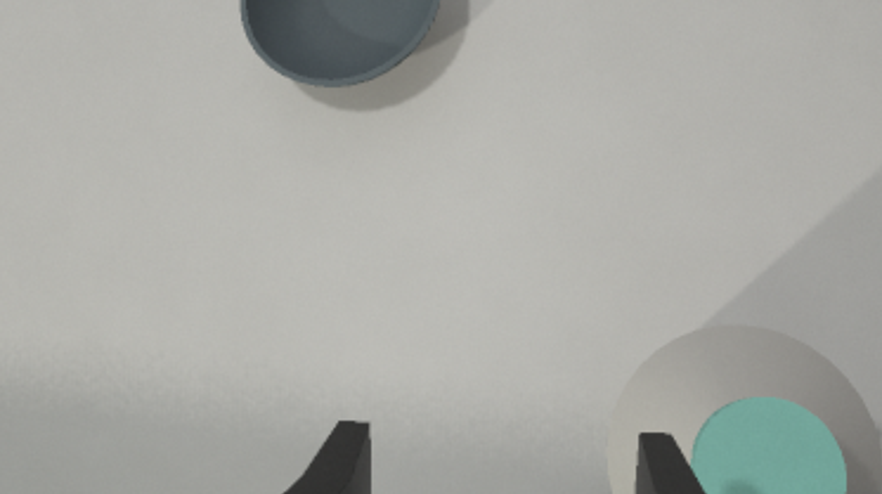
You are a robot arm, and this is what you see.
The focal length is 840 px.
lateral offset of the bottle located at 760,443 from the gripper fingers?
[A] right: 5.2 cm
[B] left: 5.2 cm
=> A
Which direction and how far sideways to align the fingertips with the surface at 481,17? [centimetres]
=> left: 1.5 cm
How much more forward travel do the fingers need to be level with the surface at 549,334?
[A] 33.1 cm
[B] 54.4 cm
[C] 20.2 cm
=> C
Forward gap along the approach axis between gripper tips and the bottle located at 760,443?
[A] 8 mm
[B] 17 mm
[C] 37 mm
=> C
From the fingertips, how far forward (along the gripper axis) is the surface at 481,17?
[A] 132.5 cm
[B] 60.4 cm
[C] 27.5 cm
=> C
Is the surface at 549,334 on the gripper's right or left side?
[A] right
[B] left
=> A
